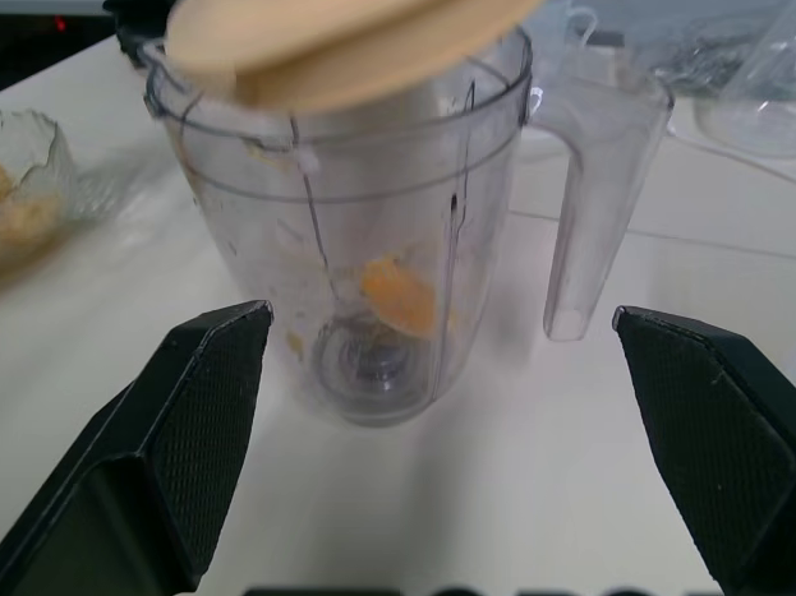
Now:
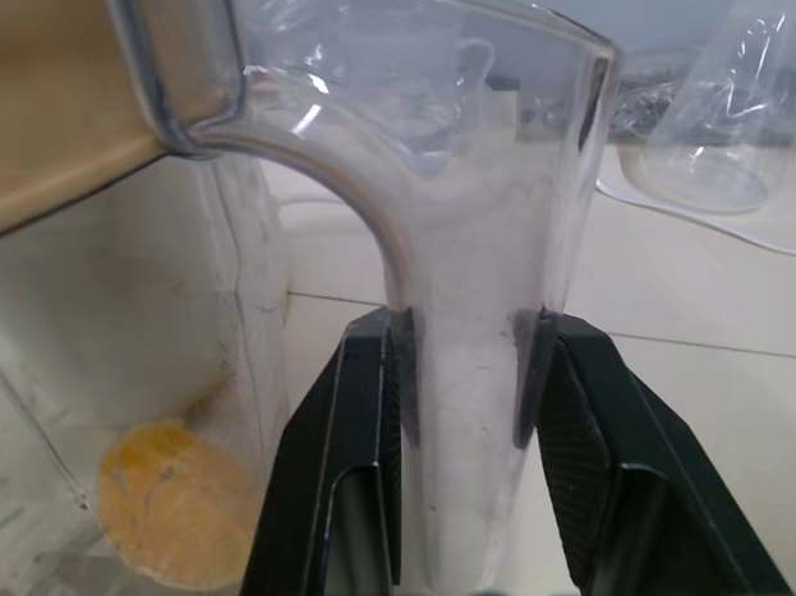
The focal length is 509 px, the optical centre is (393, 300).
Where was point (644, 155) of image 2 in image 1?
[715, 107]
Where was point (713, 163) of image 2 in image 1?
[774, 116]
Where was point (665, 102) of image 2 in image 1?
[740, 61]
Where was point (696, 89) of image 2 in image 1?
[769, 52]
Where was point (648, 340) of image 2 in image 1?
[692, 247]
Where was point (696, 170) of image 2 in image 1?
[759, 121]
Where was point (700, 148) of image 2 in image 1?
[765, 103]
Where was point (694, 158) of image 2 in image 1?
[758, 111]
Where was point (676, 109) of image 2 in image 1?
[748, 68]
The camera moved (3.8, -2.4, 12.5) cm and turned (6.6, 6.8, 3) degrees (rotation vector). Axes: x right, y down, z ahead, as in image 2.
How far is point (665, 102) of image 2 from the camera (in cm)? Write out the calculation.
In image 1: (740, 61)
Lens distortion: small
Without the rotation = (740, 61) rotated by (-6.6, -6.8, -3) degrees = (635, 128)
Disparity in x = 635 - 665 = -30 px
Pixels from centre = 635 - 393 = 242 px
Depth = (focal length · move right - pixels from centre · move ahead) / disparity = (509 · 3.8 - 242 · 12.5) / (-30) = (1934.2 - 3025) / (-30) = -1090.8 / (-30) = 36.4 cm
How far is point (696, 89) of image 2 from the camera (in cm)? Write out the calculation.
In image 1: (769, 52)
Lens distortion: small
Without the rotation = (769, 52) rotated by (-6.6, -6.8, -3) degrees = (658, 120)
Disparity in x = 658 - 696 = -38 px
Pixels from centre = 658 - 393 = 265 px
Depth = (focal length · move right - pixels from centre · move ahead) / disparity = (509 · 3.8 - 265 · 12.5) / (-38) = (1934.2 - 3312.5) / (-38) = -1378.3 / (-38) = 36.3 cm
